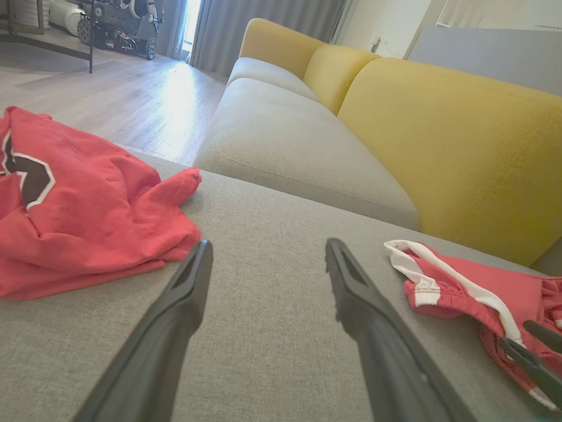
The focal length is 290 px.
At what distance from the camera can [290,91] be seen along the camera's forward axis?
5.248 feet

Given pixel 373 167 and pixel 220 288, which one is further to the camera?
pixel 373 167

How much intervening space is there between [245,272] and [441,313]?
204 mm

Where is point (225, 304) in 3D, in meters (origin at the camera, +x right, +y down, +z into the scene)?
(-0.045, 0.075, 0.225)

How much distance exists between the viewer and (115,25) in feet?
8.59

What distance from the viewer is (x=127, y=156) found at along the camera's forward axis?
27.6 cm

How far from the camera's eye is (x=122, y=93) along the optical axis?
1710mm

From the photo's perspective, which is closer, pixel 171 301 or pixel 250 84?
pixel 171 301

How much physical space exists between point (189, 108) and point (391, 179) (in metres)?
1.54

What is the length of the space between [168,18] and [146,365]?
3.89 m

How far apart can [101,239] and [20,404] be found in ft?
0.35

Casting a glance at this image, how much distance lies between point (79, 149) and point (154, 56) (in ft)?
11.12

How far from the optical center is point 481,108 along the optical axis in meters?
0.71

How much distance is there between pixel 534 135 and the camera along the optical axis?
593mm

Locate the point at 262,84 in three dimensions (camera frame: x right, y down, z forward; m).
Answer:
(-0.090, -0.614, 1.406)

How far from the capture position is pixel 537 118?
595 mm

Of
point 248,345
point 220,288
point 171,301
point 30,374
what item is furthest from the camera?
point 220,288

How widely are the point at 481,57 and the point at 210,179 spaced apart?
1332 mm

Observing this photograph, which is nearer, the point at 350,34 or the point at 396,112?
the point at 396,112

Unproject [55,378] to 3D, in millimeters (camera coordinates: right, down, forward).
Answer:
(-128, 95, 148)

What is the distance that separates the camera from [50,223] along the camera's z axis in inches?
6.91

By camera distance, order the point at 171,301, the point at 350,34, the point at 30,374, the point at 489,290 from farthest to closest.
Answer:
1. the point at 350,34
2. the point at 489,290
3. the point at 30,374
4. the point at 171,301

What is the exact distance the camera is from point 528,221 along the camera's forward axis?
26.58 inches
